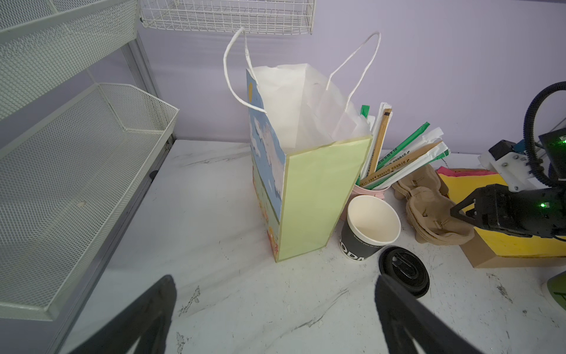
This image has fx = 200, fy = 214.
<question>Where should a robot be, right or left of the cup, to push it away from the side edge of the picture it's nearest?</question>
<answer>Right</answer>
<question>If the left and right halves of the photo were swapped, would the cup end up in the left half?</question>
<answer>Yes</answer>
